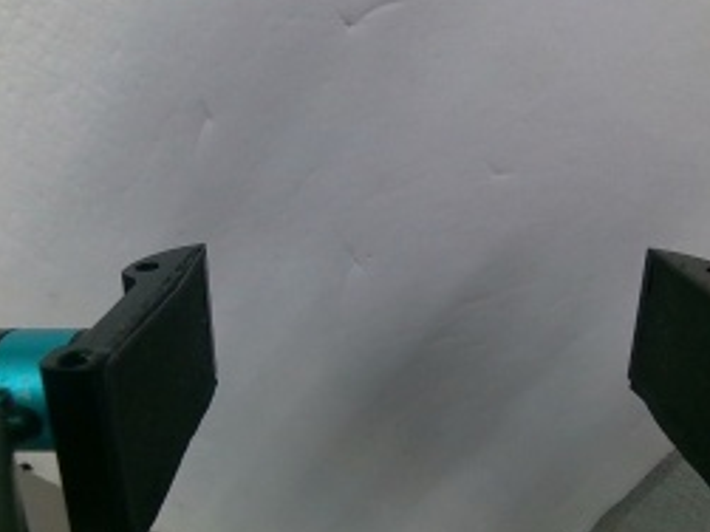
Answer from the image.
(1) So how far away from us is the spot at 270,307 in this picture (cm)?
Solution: 14.0 centimeters
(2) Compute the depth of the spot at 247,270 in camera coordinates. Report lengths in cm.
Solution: 13.8 centimeters
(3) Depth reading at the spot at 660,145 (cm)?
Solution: 12.3 centimeters
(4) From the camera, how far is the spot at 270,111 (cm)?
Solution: 12.9 centimeters
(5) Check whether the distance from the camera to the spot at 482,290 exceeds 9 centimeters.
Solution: yes
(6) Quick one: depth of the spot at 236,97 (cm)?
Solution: 12.8 centimeters
